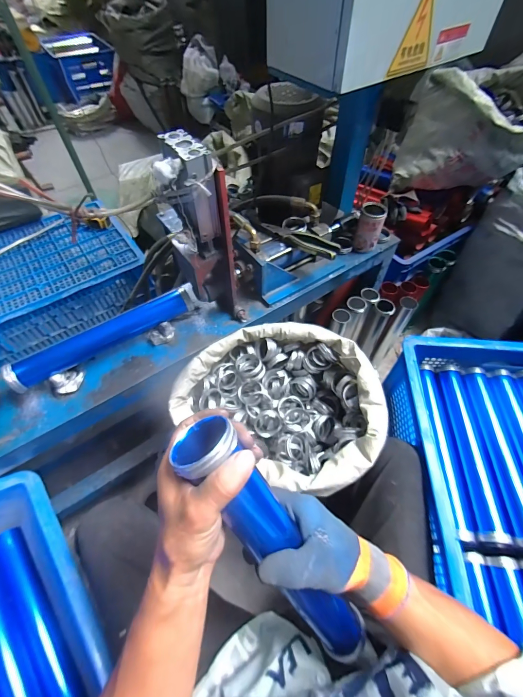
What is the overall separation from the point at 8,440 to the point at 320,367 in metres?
0.610

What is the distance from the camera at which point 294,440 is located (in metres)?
0.640

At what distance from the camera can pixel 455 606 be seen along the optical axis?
315 millimetres

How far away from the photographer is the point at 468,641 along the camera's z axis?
0.965ft

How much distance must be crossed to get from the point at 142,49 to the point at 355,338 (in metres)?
2.218

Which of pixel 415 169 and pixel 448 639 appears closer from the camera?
pixel 448 639

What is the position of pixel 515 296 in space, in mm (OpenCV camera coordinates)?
(802, -165, 947)

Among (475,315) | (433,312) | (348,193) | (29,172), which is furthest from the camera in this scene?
(29,172)

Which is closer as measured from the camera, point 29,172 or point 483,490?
point 483,490

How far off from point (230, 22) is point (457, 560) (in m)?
2.654

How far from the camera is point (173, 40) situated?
1753mm

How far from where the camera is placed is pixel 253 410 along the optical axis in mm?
654

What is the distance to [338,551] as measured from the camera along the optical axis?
29.1 centimetres

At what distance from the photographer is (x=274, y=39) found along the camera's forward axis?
20.77 inches

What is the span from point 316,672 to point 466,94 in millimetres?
1198

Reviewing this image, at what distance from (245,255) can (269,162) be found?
0.296 m

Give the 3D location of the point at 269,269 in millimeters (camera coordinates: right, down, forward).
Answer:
(17, -175, 662)

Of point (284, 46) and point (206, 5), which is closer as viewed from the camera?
point (284, 46)

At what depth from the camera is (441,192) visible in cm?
90.9

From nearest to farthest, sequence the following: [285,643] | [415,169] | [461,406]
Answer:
[285,643], [461,406], [415,169]

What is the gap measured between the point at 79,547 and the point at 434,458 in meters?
0.605

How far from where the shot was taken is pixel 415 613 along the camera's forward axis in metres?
0.298

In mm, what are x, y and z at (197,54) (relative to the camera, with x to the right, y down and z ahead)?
(-339, -1549, 1584)
